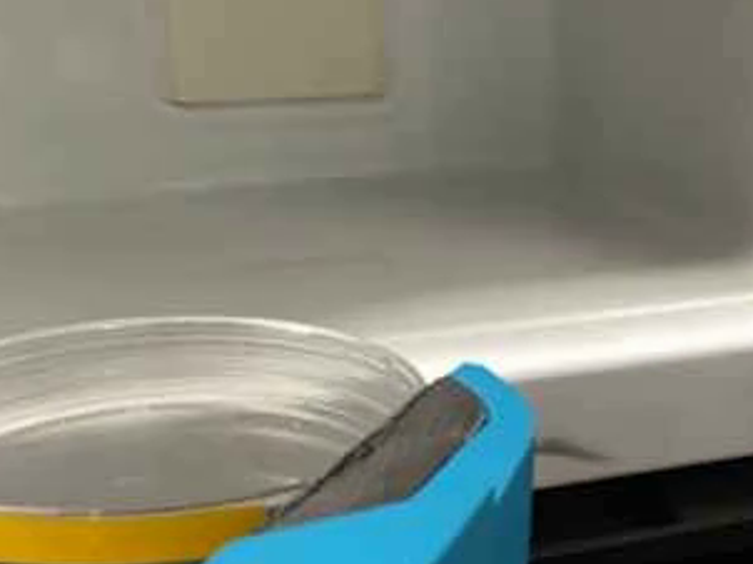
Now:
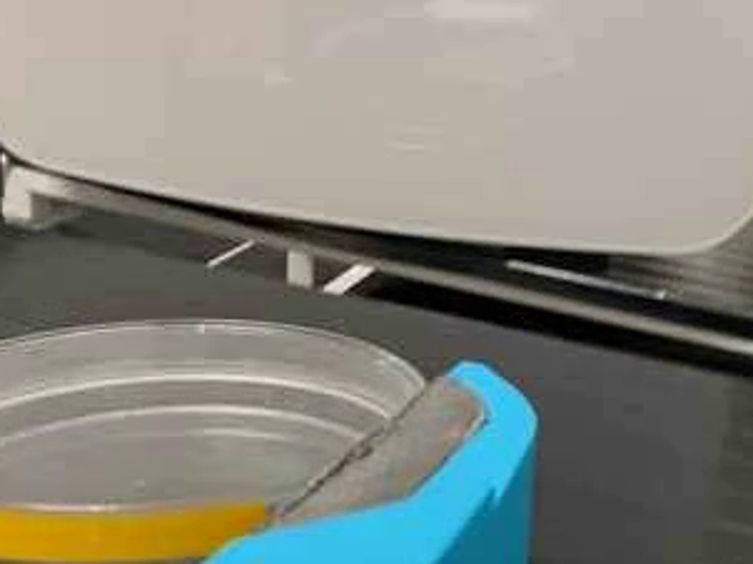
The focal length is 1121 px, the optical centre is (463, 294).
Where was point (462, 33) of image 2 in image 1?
out of view
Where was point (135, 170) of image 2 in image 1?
out of view
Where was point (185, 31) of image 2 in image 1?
out of view
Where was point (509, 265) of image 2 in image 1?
out of view
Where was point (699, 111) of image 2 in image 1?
out of view
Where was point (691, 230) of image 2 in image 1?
out of view
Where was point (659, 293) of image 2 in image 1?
out of view
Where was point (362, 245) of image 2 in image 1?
out of view
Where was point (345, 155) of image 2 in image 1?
out of view
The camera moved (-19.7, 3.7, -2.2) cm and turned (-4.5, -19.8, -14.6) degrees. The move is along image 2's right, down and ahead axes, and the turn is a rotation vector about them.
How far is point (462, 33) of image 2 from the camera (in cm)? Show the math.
In image 1: out of view, so can't triangulate
Depth by eye ≈ 32.7 cm
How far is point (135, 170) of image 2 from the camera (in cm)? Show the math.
In image 1: out of view, so can't triangulate
Depth by eye ≈ 37.5 cm
